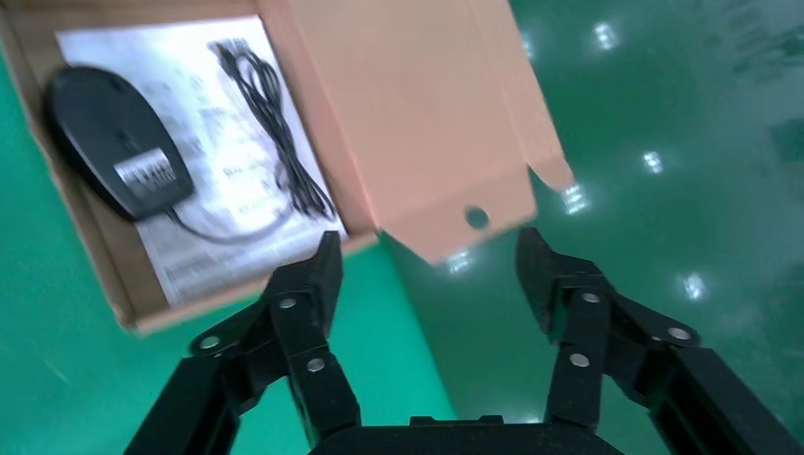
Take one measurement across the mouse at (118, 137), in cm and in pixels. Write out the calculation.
True size ≈ 6.1 cm
Edges: (76, 170), (154, 110)
Size in the image = √((154 - 76)² + (170 - 110)²) = 98 px
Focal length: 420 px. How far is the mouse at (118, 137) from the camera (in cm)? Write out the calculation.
Distance = focal length × true size / size in the image = 420 × 6.1 / 98 = 26.1 cm
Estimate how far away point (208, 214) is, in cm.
31.3
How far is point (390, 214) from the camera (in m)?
0.334
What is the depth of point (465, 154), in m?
0.379
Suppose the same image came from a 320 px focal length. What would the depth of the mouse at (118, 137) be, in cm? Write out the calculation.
Distance = focal length × true size / size in the image = 320 × 6.1 / 98 = 19.9 cm
